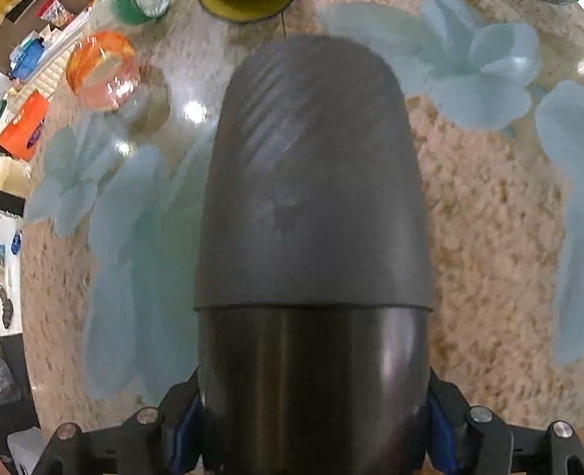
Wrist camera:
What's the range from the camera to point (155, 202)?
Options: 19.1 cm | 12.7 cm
19.1 cm
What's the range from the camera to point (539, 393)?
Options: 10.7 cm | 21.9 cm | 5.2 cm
10.7 cm
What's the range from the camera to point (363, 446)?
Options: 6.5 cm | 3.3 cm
6.5 cm
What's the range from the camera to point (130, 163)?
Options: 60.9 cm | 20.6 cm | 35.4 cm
20.6 cm
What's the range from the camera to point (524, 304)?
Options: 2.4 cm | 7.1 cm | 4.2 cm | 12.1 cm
12.1 cm
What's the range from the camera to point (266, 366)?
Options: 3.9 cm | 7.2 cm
7.2 cm
